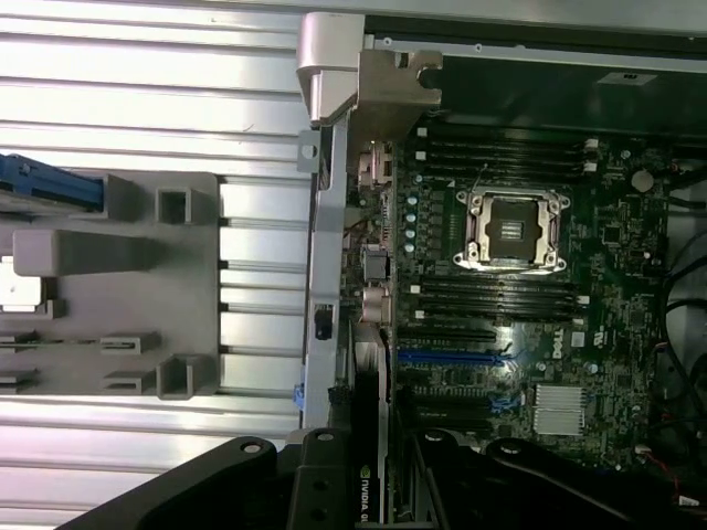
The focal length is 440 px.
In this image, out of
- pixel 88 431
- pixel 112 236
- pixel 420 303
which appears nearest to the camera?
pixel 112 236

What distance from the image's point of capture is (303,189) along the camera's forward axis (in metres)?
0.404

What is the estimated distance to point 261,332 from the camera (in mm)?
408

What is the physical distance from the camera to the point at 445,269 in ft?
1.269

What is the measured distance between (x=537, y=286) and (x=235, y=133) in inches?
12.12

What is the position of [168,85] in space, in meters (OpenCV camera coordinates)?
(-0.171, -0.171, 0.400)

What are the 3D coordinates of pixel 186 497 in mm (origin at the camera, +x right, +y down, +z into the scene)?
(-31, 42, 80)

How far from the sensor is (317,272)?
0.780 feet

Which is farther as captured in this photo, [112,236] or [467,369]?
[467,369]

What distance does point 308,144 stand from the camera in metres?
0.251

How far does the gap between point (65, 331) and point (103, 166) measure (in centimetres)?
15.8

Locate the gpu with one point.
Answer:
[371, 420]

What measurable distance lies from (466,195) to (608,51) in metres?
0.162

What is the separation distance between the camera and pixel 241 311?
407 millimetres

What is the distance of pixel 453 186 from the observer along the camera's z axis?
38.4 cm

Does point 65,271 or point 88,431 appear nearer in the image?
point 65,271

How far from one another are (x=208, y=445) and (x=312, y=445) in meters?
0.357

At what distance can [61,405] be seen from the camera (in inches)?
16.11
